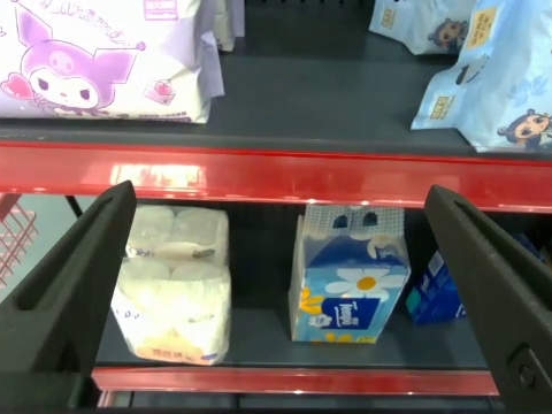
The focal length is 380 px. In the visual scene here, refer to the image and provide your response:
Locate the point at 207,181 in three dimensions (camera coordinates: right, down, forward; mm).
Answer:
(-54, -20, 289)

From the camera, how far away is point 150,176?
28.6 centimetres

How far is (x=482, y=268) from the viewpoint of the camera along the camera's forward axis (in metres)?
0.097

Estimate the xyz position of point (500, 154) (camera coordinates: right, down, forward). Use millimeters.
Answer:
(170, -40, 295)

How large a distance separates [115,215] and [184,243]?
0.471 m

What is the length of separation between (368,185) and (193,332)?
35.4cm

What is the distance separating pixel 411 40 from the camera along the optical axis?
1.383ft

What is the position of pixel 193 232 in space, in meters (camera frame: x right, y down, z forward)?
(-0.130, 0.041, 0.578)

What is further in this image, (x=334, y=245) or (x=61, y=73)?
(x=334, y=245)

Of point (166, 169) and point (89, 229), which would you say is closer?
point (89, 229)

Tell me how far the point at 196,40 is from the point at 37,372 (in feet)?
0.802

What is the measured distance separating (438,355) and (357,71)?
1.602 ft

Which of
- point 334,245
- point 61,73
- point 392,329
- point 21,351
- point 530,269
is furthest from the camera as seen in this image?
point 392,329

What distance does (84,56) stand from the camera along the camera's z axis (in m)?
0.242

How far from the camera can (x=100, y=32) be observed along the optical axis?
0.233 metres

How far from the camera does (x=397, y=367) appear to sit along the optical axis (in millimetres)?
611

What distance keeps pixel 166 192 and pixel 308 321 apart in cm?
36.8

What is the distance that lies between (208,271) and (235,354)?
170mm

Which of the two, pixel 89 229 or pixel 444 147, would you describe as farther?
pixel 444 147

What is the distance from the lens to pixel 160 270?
0.516 meters

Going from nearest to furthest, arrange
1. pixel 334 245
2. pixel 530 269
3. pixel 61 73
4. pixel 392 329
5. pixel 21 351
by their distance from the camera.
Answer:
pixel 21 351 < pixel 530 269 < pixel 61 73 < pixel 334 245 < pixel 392 329

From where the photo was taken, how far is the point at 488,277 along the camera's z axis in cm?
9.4

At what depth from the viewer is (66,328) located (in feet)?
0.242
